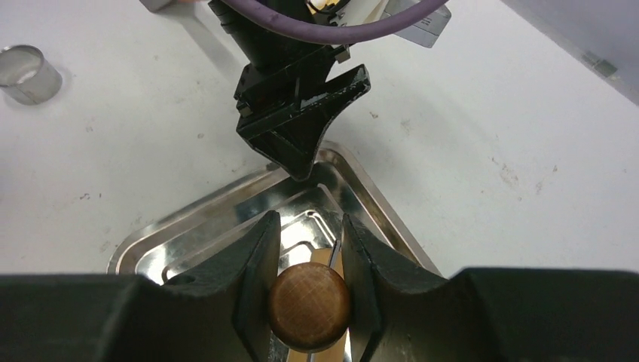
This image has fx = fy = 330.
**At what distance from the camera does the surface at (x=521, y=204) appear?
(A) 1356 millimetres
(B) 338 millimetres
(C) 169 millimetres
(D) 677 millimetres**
B

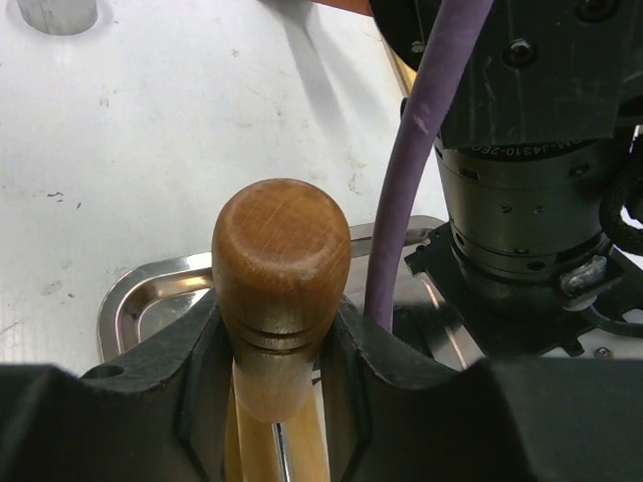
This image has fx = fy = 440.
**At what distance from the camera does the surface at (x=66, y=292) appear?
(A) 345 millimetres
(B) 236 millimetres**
B

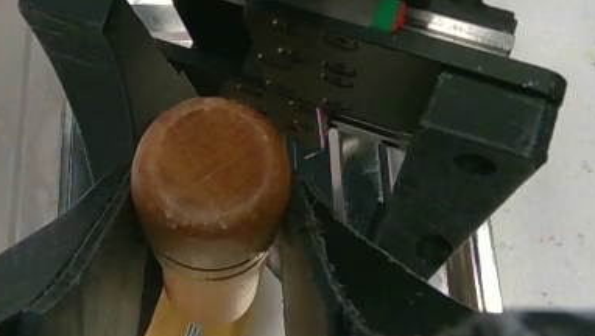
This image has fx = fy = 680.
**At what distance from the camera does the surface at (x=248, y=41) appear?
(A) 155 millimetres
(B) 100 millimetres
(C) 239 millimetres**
A

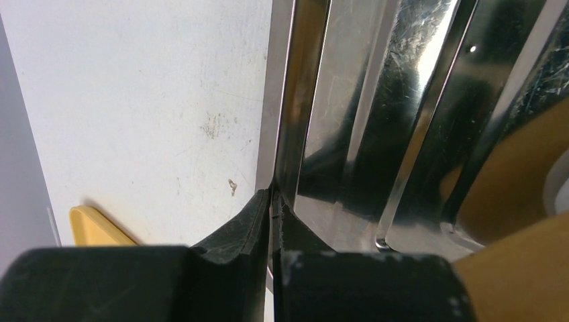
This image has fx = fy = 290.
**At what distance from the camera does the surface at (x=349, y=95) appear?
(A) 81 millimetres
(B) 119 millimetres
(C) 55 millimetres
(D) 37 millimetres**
B

